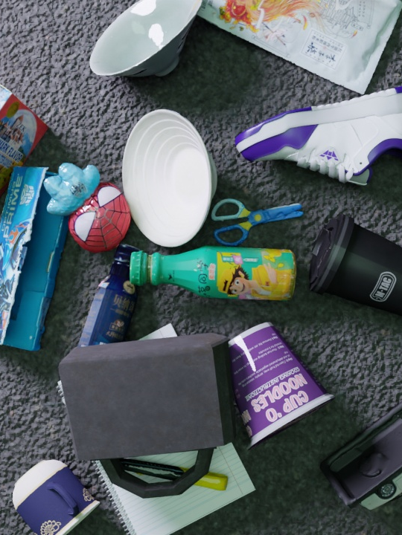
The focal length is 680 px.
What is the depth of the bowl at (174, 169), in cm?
89.7
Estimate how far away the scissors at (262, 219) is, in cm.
92.7
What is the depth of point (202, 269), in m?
0.848
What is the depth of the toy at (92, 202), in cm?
90.4
